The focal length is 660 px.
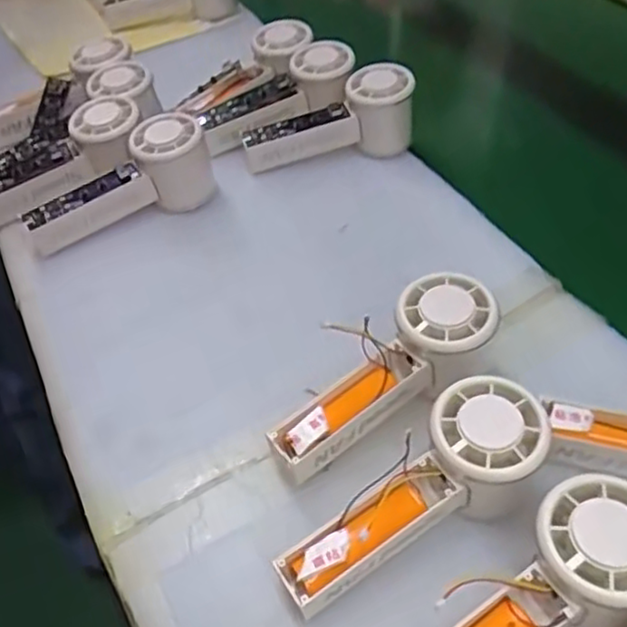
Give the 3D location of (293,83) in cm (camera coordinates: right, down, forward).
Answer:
(-1.8, -20.2, 58.2)

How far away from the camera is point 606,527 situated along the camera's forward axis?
287 mm

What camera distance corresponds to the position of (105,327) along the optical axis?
1.492ft

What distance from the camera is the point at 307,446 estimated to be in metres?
0.354

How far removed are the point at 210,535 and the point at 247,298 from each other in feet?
0.578

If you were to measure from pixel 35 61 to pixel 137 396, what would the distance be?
0.488 meters

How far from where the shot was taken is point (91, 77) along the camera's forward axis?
0.572m

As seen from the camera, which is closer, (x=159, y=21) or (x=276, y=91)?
(x=276, y=91)

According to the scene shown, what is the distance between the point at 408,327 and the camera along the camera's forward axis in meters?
0.375

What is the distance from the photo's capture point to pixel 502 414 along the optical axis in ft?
1.077

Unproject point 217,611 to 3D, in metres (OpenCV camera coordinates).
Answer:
(-0.048, 0.148, 0.329)

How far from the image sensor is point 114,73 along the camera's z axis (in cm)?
57.4

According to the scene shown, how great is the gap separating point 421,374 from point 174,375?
6.25 inches

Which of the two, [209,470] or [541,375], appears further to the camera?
[541,375]

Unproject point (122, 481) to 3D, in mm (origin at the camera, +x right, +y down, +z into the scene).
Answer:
(-109, 96, 379)

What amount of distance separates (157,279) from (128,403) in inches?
3.86

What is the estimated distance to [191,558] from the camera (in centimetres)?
34.3

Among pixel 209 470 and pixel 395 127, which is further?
pixel 395 127

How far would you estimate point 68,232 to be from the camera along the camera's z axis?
0.504 meters

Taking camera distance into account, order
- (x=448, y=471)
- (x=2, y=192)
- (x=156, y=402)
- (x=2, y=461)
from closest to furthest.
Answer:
(x=448, y=471), (x=156, y=402), (x=2, y=192), (x=2, y=461)

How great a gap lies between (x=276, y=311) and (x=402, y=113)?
0.706ft

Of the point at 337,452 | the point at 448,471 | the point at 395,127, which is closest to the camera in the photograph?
the point at 448,471

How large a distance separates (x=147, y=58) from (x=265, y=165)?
0.274 meters
